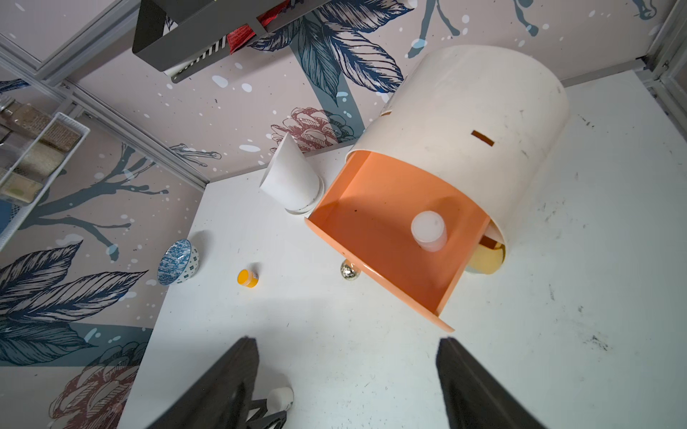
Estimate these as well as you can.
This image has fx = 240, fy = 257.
**Question:** Quick check: how far is pixel column 383, row 69 from the drawer chest at column 483, row 111? Write numbers in words.
**Answer:** Thirty-seven centimetres

**Question:** Find which of the drawer chest at column 483, row 111 and pixel column 433, row 404 lies farther from the camera.
**Answer:** Pixel column 433, row 404

**Question:** From the camera's point of view, is pixel column 383, row 69 or pixel column 575, row 193 farther away?
**Answer:** Pixel column 383, row 69

**Question:** What's the camera depth reading for pixel column 585, row 290? Write numbers in words.
**Answer:** Thirty-four centimetres

